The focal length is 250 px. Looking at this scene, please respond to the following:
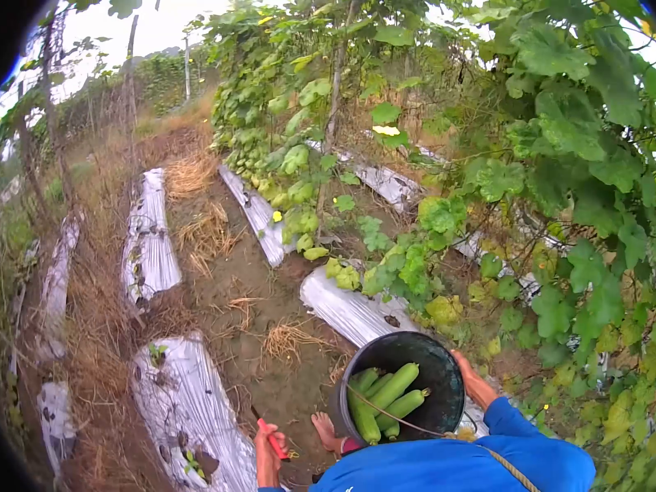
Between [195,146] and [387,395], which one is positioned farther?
[195,146]

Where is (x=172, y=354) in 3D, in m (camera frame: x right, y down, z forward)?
(-0.981, 0.654, 1.236)

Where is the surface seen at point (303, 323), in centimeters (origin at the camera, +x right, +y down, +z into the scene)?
(-16.4, 49.6, 156.8)

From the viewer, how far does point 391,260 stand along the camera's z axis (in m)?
1.06

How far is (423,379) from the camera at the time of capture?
616 mm

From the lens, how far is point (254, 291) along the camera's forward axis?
177.9 centimetres

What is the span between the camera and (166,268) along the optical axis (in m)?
1.80

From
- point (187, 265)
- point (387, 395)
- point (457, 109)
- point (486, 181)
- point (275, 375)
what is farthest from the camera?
point (187, 265)

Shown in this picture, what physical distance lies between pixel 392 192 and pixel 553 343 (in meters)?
2.40

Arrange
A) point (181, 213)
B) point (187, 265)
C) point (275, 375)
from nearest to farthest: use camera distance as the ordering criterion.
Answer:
point (275, 375) < point (187, 265) < point (181, 213)

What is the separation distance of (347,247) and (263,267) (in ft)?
2.20

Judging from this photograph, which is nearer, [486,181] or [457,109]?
[486,181]

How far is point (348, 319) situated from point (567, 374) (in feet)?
4.21

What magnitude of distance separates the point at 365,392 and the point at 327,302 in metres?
0.96

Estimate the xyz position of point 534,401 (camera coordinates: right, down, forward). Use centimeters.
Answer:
(102.4, 77.4, 74.9)

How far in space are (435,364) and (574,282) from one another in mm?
434

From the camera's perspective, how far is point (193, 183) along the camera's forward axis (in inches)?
112.22

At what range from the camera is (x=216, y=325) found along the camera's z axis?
5.009 feet

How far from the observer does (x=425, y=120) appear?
82.9 centimetres

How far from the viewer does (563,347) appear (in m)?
0.56

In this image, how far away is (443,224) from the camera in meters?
0.72

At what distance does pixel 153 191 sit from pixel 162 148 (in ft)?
6.84
